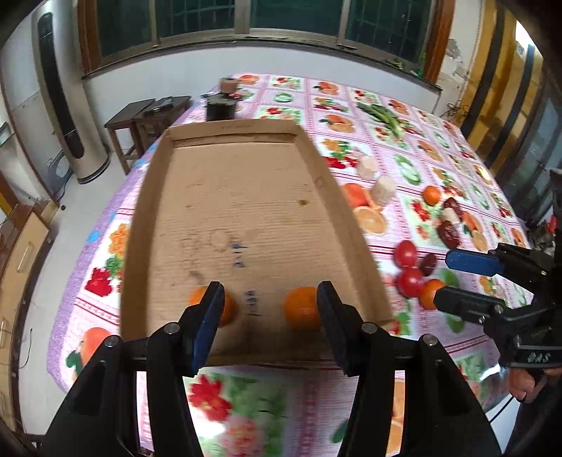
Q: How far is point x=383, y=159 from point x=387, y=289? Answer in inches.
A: 9.9
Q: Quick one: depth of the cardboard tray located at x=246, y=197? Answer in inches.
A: 9.7
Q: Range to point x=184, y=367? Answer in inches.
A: 2.5
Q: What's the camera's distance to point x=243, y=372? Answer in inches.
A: 5.6
